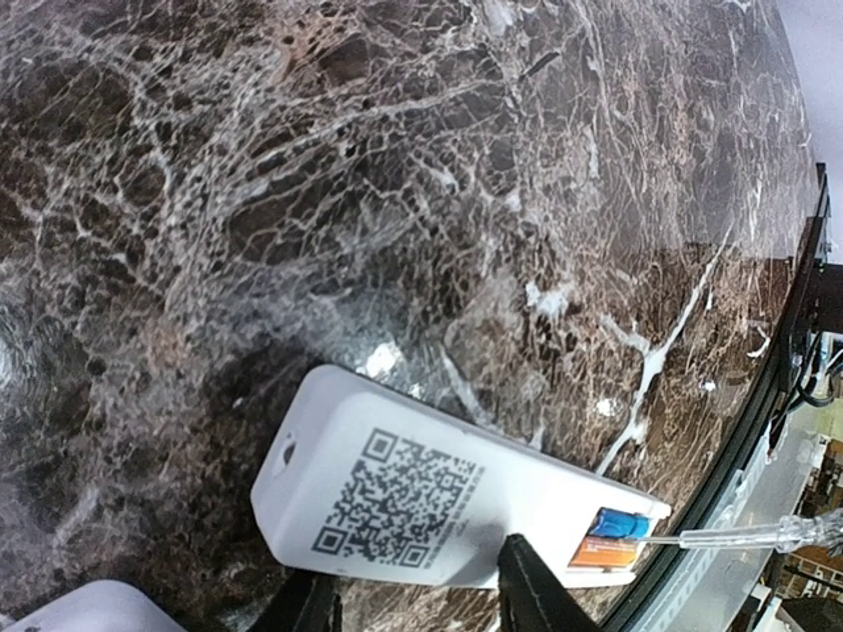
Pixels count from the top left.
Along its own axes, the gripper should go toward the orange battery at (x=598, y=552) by 6 centimetres to the right and 3 centimetres down.
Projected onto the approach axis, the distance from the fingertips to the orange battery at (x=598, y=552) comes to 2 centimetres.
